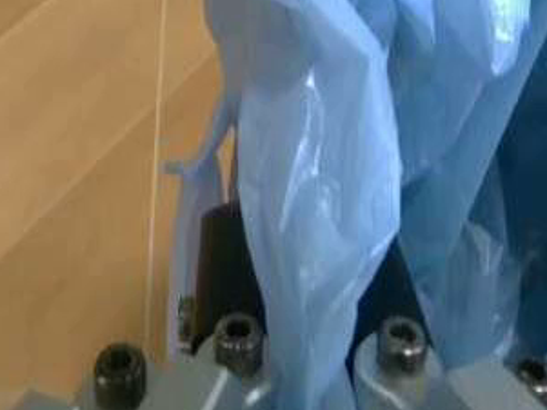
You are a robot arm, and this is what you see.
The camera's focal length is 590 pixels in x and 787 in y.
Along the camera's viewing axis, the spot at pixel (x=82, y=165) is 50.9 cm out.
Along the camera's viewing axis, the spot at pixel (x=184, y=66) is 55.8 cm out.
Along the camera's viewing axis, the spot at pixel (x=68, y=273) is 47.2 cm out.
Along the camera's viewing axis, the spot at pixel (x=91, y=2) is 57.5 cm out.
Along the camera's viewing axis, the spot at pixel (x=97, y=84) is 54.1 cm out.
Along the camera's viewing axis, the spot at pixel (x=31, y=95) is 52.9 cm out.
